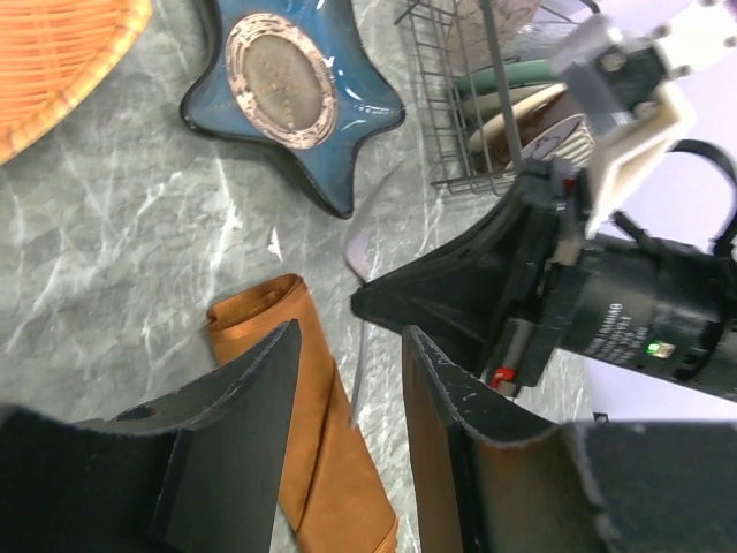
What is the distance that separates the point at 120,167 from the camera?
0.267 metres

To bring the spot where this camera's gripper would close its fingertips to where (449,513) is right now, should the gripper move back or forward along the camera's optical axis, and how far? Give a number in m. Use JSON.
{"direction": "back", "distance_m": 0.085}

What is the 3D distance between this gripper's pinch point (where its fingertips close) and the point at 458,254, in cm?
8.6

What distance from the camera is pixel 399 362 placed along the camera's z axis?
43.2 centimetres

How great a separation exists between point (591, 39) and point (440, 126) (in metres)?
0.389

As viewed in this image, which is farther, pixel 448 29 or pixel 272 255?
pixel 448 29

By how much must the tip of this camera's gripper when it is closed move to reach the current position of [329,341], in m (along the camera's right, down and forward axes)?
(-0.025, 0.034, 0.224)

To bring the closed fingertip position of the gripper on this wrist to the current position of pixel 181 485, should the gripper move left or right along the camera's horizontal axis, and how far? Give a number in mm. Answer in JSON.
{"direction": "left", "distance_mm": 18}

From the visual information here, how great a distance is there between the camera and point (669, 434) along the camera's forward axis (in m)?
0.032

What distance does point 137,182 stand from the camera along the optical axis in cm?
27.4

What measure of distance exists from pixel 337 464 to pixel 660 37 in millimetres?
316

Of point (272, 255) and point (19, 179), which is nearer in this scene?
point (19, 179)

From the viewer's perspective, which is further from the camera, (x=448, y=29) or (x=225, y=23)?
(x=448, y=29)

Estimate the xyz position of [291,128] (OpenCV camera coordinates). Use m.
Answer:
(-0.059, -0.119, 0.353)

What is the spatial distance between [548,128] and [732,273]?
0.338 m

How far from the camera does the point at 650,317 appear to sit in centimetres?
17.9

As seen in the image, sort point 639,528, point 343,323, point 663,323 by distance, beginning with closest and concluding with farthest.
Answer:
1. point 639,528
2. point 663,323
3. point 343,323

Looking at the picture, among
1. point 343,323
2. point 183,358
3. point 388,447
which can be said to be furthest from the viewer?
point 388,447

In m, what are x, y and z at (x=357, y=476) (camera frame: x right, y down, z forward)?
(-0.007, 0.154, 0.350)

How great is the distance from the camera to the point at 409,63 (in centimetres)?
49.3

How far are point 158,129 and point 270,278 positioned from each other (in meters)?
0.124

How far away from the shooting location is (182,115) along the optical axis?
0.259m

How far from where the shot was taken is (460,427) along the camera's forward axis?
6.7 cm

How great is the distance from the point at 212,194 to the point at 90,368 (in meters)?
0.133

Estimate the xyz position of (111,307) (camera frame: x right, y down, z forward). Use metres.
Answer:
(-0.147, 0.016, 0.257)

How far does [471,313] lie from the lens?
22.0 centimetres

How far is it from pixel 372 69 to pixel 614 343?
30.6 centimetres
